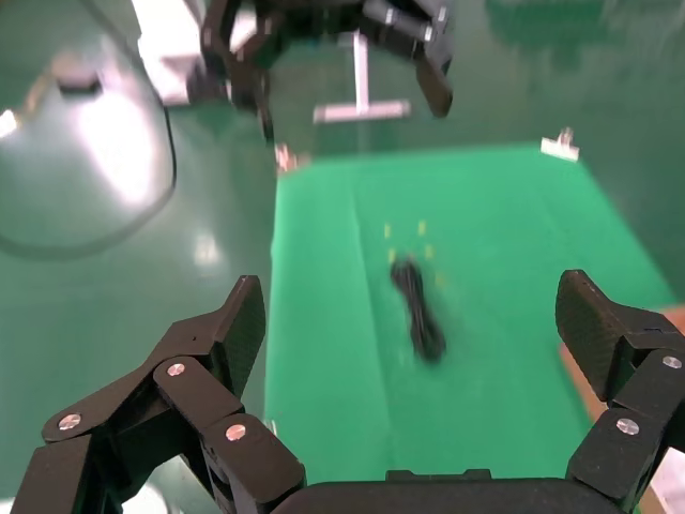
Query: What depth would a depth sensor at the camera report for the point at column 465, row 269? (Unit: inches) A rough figure will do.
Result: 27
Query: I'd like the distance from the camera to the point at column 477, row 186. (Unit: inches) A rough figure will do.
Result: 33
Query: What distance separates the point at column 381, row 300 from the camera? (Unit: inches) A rough figure will do.
Result: 26
Query: What is the distance between the camera and the point at column 457, row 257? (Unit: inches) A rough figure will do.
Result: 28
